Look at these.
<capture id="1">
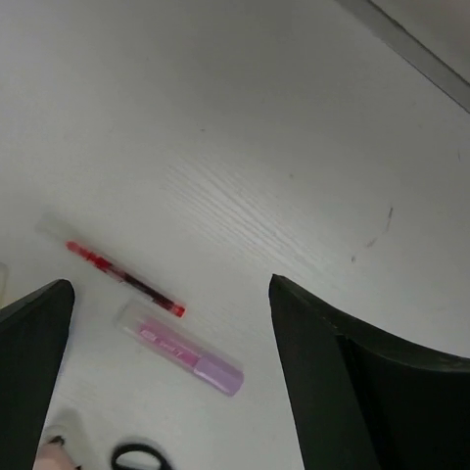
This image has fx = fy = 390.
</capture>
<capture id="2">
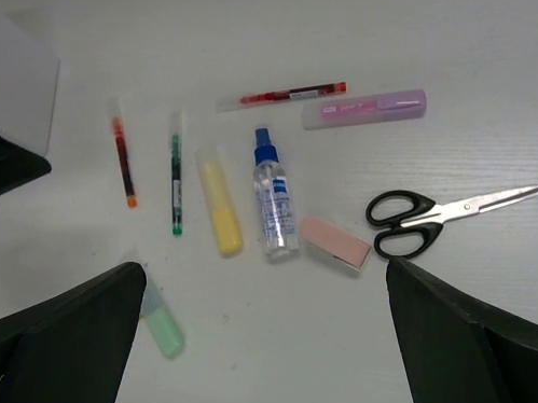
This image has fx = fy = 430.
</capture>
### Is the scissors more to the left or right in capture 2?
right

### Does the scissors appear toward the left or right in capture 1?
left

